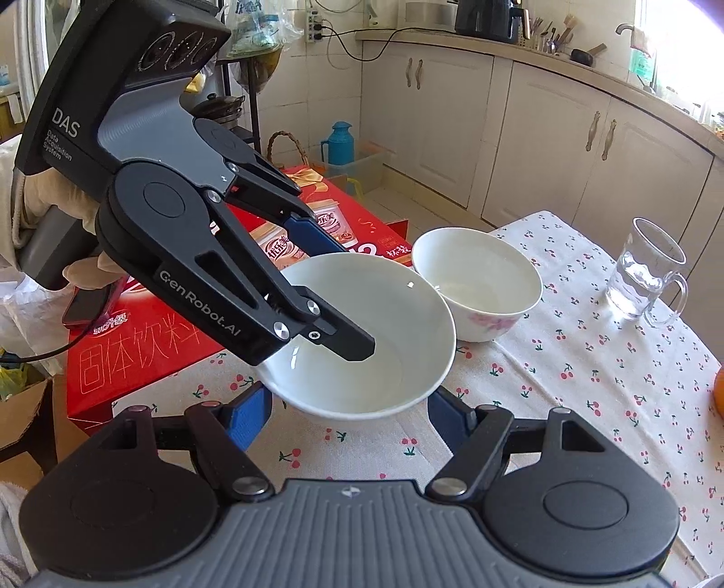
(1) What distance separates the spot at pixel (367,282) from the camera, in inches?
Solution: around 7.2 inches
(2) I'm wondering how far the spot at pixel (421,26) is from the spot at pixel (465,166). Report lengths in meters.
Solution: around 0.710 meters
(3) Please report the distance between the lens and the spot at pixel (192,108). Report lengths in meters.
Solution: around 1.061 meters
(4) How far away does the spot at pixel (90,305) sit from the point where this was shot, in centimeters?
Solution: around 30.5 centimeters
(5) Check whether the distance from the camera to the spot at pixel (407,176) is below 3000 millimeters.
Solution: yes
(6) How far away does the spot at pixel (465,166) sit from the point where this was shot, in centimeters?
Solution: around 124.9 centimeters
